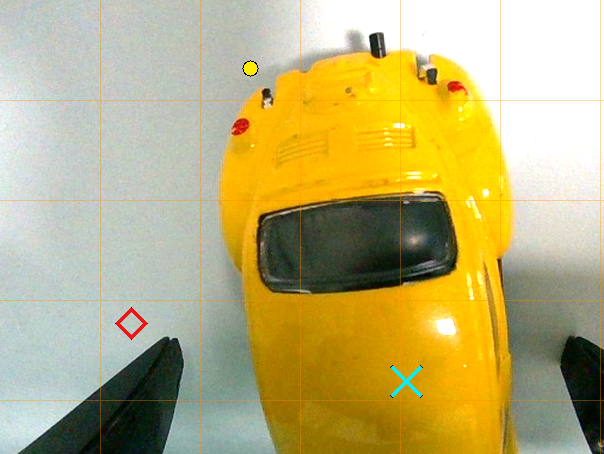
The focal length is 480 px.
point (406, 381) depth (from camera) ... 6.3 centimetres.
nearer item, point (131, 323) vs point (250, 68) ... Point (250, 68).
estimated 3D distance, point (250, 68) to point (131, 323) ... 6.5 centimetres.
